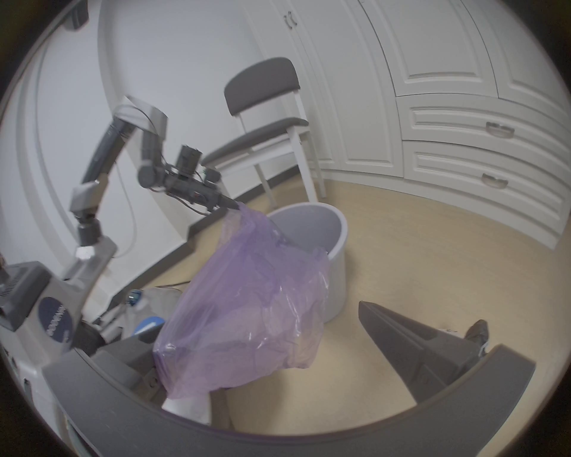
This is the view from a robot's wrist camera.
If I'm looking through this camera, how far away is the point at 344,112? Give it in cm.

approximately 64.9 cm

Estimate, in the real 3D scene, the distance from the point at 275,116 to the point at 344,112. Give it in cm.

approximately 62.0 cm

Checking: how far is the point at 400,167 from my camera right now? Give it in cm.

approximately 58.8 cm

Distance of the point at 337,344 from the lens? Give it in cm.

approximately 29.3 cm

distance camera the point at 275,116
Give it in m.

approximately 1.048 m

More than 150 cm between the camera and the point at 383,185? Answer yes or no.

no

